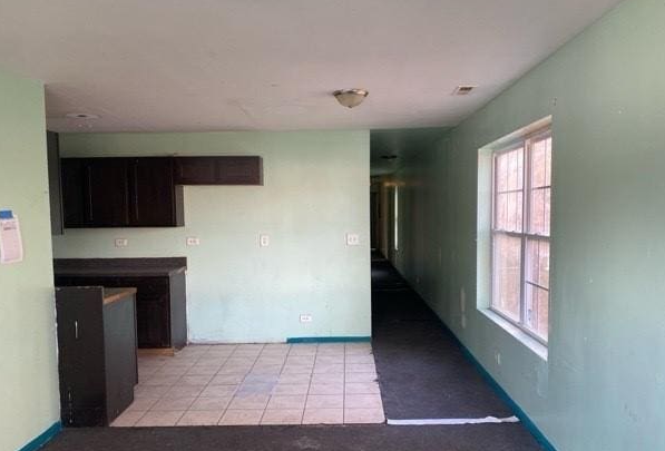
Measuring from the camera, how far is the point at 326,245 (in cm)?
484

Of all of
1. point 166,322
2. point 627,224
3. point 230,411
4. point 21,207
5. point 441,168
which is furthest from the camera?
point 441,168

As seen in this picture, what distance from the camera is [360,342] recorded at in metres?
4.83

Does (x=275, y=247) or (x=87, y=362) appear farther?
(x=275, y=247)

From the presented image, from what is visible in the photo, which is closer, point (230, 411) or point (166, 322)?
point (230, 411)

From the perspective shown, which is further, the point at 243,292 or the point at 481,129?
the point at 243,292

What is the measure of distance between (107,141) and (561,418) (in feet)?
15.7

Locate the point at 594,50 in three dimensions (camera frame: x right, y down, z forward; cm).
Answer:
(119, -80, 203)

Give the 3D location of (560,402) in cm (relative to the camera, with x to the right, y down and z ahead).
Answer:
(123, 95, 237)

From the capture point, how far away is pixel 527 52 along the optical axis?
2398 mm

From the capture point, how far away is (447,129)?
4823 mm

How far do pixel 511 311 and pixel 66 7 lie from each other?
132 inches

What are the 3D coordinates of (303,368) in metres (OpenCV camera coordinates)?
(-0.27, 1.31, 4.06)

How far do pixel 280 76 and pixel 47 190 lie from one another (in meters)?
1.69

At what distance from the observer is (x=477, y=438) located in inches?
108

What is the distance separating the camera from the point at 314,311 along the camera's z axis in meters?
4.86

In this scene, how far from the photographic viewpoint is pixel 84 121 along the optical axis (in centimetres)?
416

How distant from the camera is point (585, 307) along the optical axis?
6.99 ft

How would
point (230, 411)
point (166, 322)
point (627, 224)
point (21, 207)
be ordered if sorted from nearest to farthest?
point (627, 224), point (21, 207), point (230, 411), point (166, 322)

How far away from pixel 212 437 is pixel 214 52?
7.60 ft

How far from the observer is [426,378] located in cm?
375

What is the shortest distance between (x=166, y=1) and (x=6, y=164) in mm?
1546

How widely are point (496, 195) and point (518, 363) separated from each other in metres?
1.41
